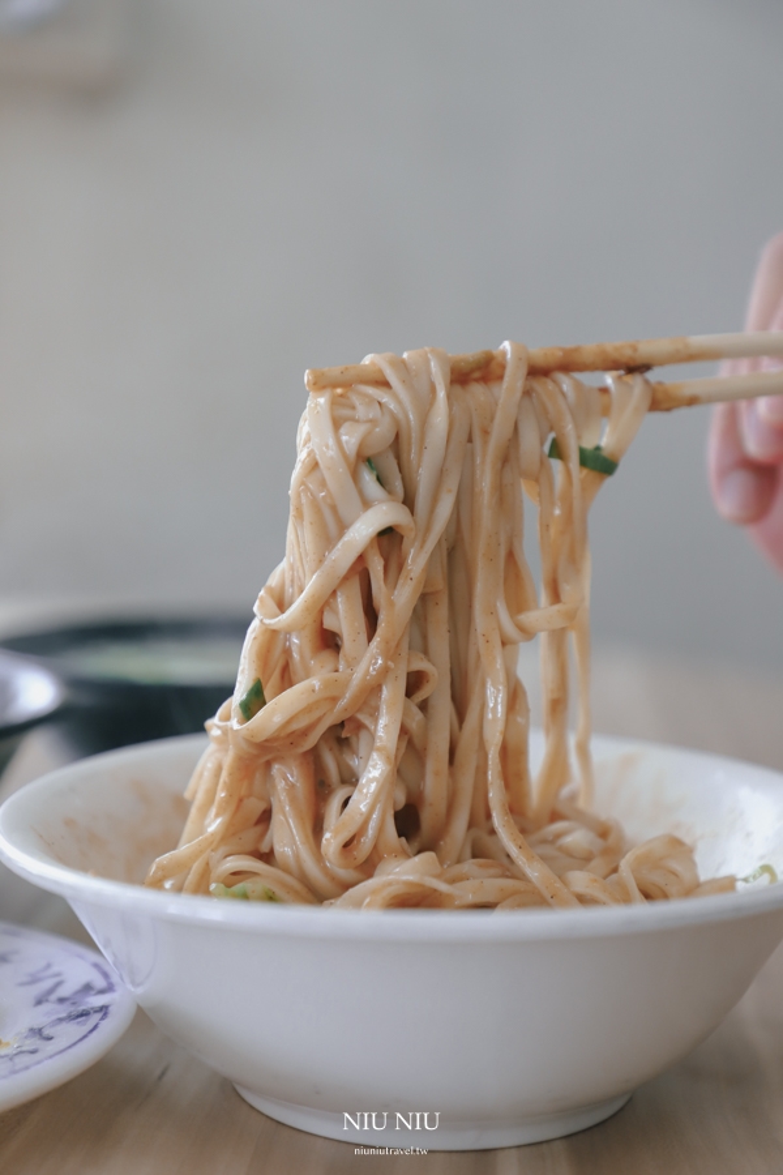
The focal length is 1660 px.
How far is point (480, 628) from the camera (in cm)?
43.3
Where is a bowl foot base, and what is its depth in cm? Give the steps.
Location: (431, 1136)
Edges: (239, 1093), (615, 1112)
Span in pixels = sqrt((615 - 239)**2 + (1112 - 1093)**2) = 376 px
Physical span ~ 8.2 cm
Distance from the camera = focal length * physical span / span in pixels = 1660 * 8.2 / 376 = 36.2 cm
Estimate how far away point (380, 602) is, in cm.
41.9
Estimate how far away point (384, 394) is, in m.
0.42
